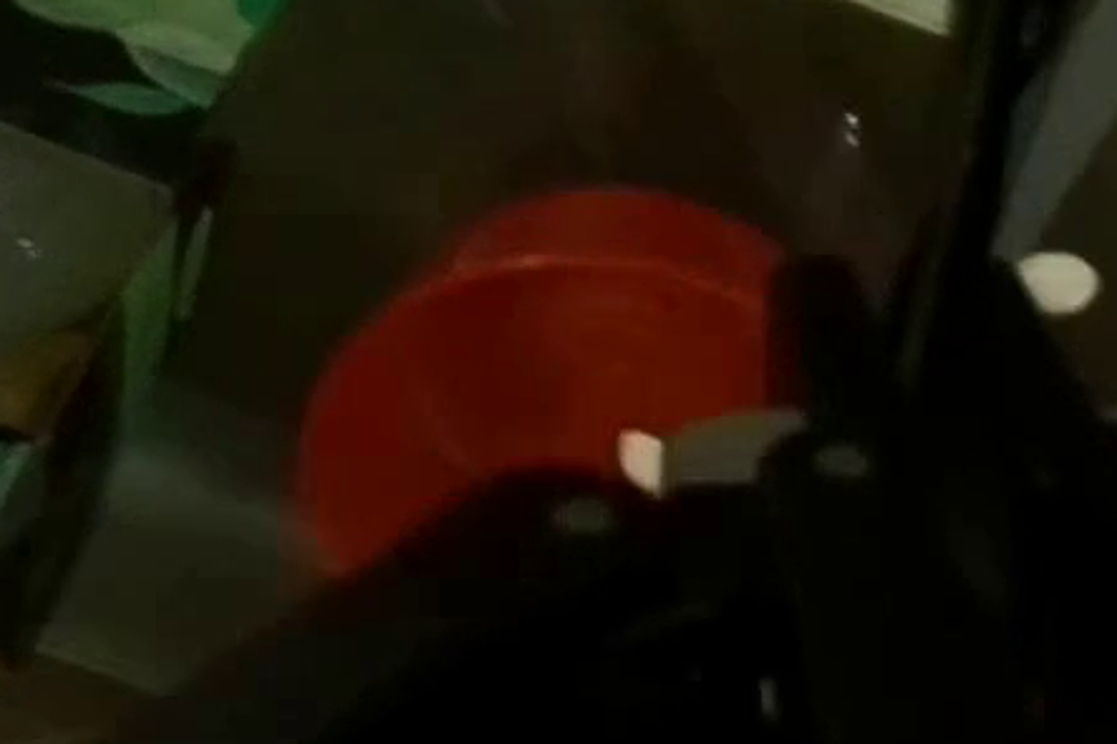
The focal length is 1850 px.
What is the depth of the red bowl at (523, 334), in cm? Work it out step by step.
Physical size ~ 10.3 cm
Edges: (301, 435), (786, 258)
Size in pixels = sqrt((786 - 301)**2 + (435 - 258)**2) = 516 px
Depth = focal length * physical size / size in pixels = 1850 * 10.3 / 516 = 36.9 cm
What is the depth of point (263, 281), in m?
0.418
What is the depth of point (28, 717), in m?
0.515
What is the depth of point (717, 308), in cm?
37.5
